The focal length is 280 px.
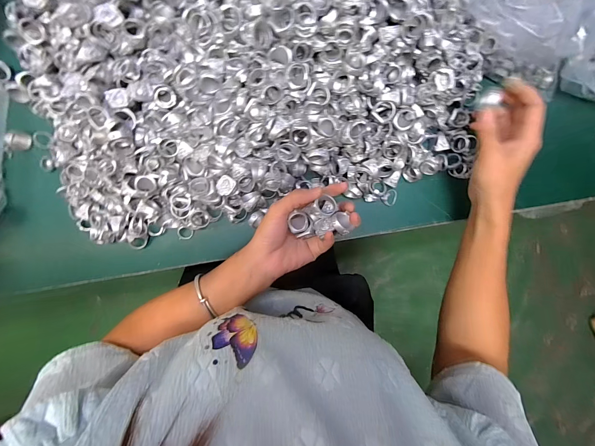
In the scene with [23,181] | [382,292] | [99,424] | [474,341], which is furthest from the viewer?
[382,292]

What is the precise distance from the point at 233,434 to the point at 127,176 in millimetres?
310

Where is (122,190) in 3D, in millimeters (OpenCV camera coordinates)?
(-217, -40, 351)

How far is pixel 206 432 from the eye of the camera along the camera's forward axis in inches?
6.92

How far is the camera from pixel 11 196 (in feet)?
1.297

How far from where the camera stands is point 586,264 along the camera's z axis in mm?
1168

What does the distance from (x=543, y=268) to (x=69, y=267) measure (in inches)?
60.70

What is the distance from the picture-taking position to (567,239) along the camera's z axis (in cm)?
115.4

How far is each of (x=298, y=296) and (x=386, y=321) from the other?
3.000 feet

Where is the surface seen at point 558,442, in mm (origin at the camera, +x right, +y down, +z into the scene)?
(1159, 974, 1261)

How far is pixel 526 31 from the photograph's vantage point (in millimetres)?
321

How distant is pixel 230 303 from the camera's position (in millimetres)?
318

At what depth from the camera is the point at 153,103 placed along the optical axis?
330mm

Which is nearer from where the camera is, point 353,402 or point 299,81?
point 353,402

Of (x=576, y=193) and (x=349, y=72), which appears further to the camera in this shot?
(x=576, y=193)

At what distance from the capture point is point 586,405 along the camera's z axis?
3.846ft

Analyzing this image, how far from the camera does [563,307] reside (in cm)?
116.8

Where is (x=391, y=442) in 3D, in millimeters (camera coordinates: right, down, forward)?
(63, 147, 191)

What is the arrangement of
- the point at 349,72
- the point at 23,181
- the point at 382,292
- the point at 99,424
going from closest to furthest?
the point at 99,424, the point at 349,72, the point at 23,181, the point at 382,292

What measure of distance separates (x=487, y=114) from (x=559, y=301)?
1304 mm

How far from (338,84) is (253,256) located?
0.743ft

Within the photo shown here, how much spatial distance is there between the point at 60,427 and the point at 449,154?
0.485 meters
